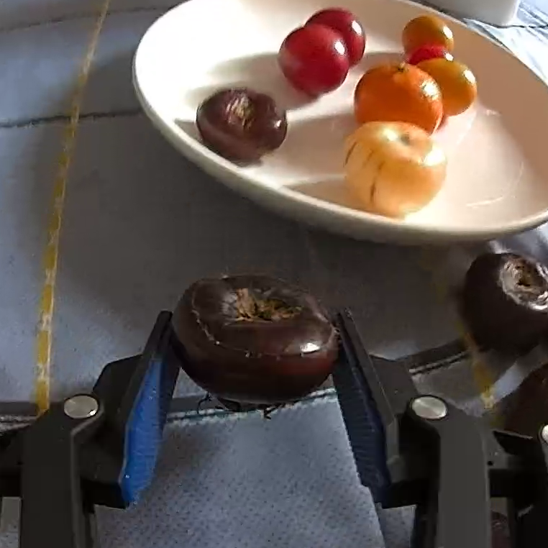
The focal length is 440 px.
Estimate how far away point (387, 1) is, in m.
0.308
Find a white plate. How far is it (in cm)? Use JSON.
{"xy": [513, 149], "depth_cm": 22.8}
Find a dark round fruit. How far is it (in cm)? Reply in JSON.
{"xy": [261, 344], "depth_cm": 9.6}
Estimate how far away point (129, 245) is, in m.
0.178
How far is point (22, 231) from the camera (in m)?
0.179
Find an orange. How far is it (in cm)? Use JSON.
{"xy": [393, 90], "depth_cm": 19.5}
